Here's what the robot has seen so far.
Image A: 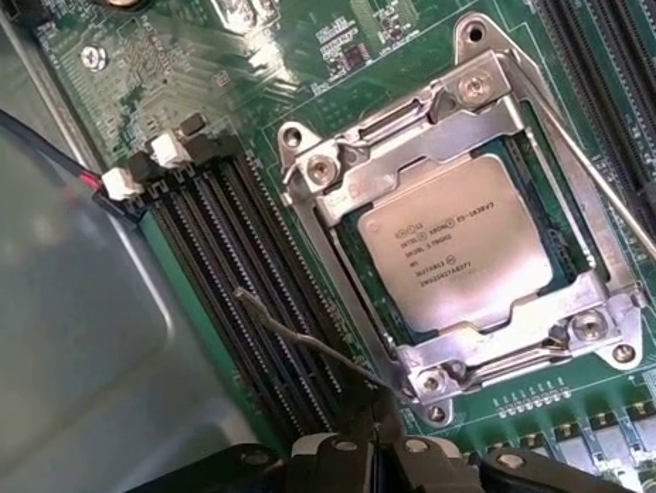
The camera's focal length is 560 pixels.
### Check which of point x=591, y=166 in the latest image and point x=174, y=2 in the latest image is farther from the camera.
point x=174, y=2 in the latest image

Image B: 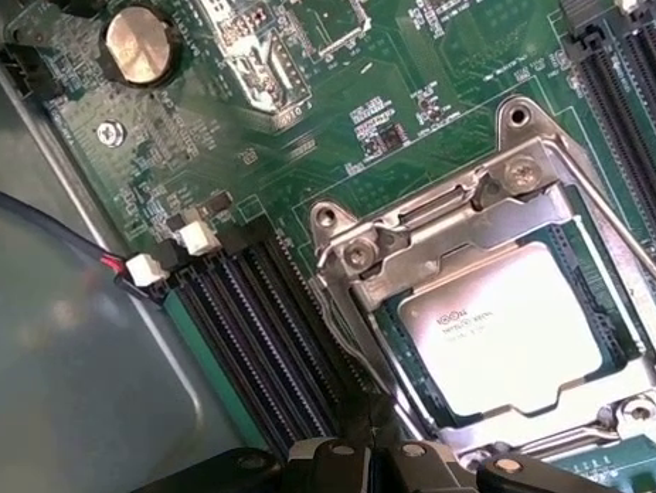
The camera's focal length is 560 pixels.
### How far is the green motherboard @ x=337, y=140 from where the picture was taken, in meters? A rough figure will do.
0.15

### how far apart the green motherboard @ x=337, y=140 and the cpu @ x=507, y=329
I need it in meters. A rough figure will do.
0.07

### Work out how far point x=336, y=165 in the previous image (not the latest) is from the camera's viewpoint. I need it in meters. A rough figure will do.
0.16

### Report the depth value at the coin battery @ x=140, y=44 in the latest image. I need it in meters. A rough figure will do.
0.15

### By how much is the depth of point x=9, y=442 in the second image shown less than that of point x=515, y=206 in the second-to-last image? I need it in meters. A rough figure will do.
0.03

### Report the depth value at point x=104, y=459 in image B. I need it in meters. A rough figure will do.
0.14

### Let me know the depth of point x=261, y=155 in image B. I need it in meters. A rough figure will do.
0.16

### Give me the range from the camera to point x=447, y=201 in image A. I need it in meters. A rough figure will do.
0.15

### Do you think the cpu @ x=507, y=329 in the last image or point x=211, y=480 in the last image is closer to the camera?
point x=211, y=480 in the last image

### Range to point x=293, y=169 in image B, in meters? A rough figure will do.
0.16

